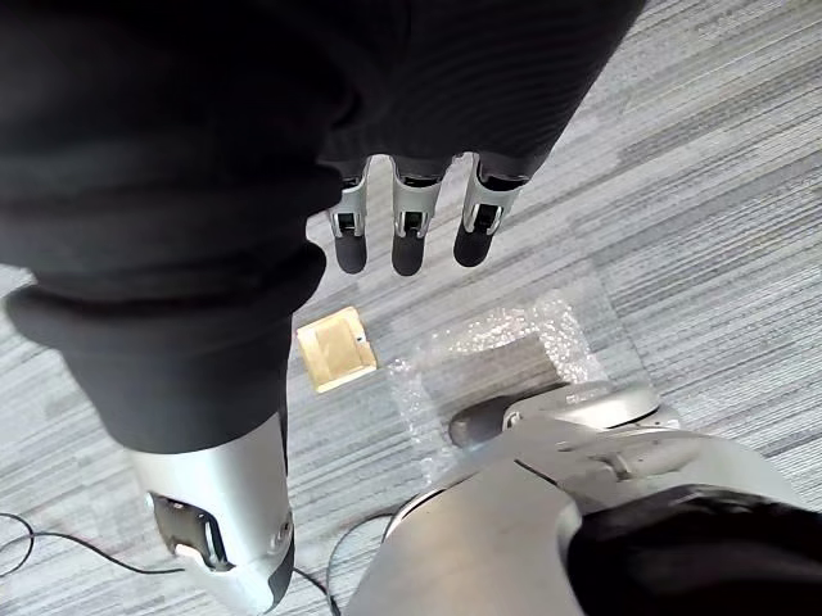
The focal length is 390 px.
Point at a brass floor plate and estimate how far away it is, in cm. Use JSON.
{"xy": [333, 348], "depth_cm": 64.0}
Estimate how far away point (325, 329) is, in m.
0.645
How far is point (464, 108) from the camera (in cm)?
6.2
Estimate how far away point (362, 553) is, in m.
0.604
